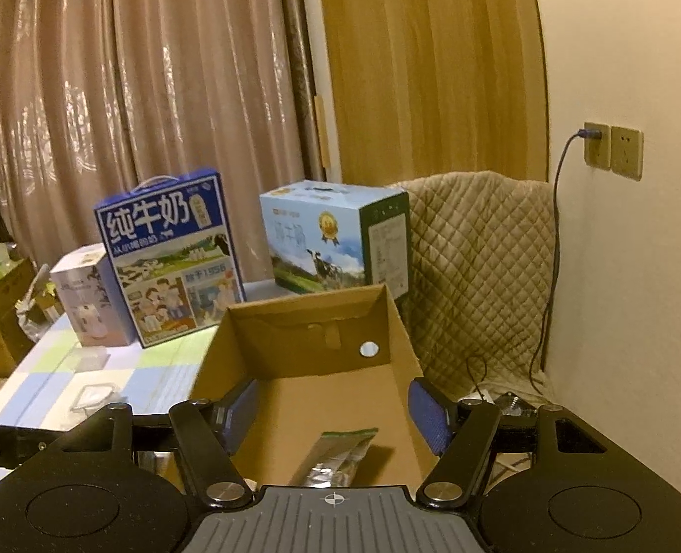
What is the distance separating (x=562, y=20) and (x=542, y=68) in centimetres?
13.7

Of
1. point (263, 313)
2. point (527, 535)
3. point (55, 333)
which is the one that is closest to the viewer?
point (527, 535)

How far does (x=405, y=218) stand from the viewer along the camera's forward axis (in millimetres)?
614

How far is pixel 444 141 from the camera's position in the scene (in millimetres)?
726

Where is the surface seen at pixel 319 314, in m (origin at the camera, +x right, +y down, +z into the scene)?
(-0.027, 0.048, 0.469)

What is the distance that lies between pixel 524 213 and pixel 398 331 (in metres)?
0.524

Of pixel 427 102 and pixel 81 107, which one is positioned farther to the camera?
pixel 81 107

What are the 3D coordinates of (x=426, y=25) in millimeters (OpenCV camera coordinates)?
(176, -514, 619)

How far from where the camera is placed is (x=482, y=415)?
0.085 meters

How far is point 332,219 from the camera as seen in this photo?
1.913 feet

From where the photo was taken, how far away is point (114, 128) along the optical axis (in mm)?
1312

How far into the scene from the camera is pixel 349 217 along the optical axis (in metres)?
0.554

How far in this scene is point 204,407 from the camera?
98 millimetres

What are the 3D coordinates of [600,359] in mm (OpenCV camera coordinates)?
(561, 170, 644)

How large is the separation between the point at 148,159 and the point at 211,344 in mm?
1368

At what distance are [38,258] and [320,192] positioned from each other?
5.847 ft

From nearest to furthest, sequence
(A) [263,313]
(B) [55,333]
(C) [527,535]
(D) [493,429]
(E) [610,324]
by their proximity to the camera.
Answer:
(C) [527,535] → (D) [493,429] → (A) [263,313] → (E) [610,324] → (B) [55,333]

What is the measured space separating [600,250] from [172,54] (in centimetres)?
164.4

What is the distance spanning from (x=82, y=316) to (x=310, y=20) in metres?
1.272

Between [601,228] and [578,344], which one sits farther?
[578,344]

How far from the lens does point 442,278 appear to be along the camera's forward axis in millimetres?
764

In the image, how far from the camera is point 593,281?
0.663 m

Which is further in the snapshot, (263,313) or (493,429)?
(263,313)
